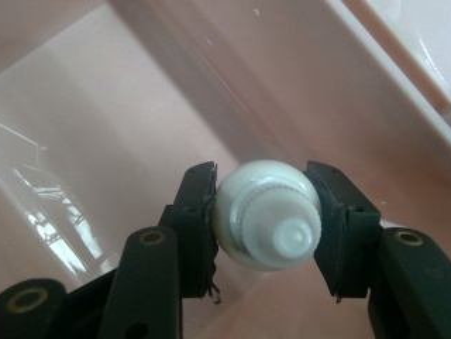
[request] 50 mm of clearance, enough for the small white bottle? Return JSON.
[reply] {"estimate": true}
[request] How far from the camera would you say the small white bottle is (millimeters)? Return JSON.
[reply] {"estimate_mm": 76}
